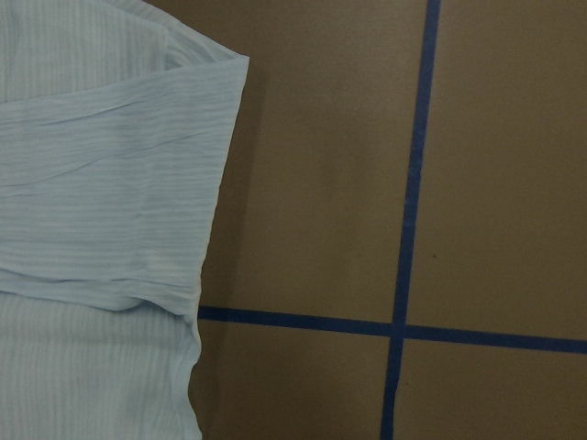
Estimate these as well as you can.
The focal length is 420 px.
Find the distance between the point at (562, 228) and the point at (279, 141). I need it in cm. 21.7
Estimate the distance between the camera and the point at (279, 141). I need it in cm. 30.8
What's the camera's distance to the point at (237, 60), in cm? 30.1
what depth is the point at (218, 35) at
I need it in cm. 31.0
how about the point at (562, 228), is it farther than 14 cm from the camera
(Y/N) Y
